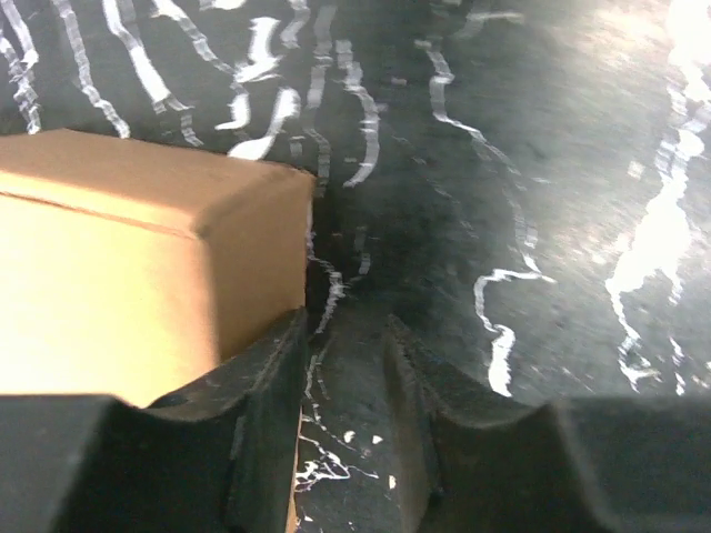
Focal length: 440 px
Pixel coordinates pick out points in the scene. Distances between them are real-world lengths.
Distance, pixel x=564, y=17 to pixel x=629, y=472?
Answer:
Around 0.109 m, point to point.
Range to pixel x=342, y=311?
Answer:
0.156 m from the camera.
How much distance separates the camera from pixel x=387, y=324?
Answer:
It's roughly 0.130 m from the lens.
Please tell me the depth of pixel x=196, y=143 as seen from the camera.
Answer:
About 0.145 m from the camera.
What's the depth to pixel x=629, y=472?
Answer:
Depth: 0.030 m.
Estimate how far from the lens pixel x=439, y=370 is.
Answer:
Approximately 0.093 m.
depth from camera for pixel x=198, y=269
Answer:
I'd say 0.106 m.
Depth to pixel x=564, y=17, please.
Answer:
I'd estimate 0.102 m.
